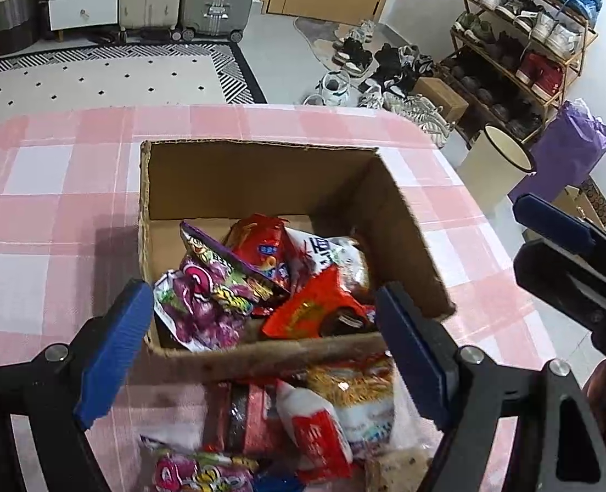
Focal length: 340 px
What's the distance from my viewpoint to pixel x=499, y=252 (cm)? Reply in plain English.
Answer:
From where the picture was taken, pixel x=499, y=252 is about 42.8 centimeters away.
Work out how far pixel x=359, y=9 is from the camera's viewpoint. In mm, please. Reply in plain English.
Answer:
In this image, the depth of pixel x=359, y=9 is roughly 1981 millimeters.
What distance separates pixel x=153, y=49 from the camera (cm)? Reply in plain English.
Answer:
Measured from the camera, pixel x=153, y=49 is 122.1 centimeters away.
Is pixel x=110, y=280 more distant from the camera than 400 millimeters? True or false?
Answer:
false
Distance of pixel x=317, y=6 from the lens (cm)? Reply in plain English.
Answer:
Pixel x=317, y=6 is at a depth of 186.5 centimeters.
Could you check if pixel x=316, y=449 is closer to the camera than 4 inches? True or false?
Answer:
false
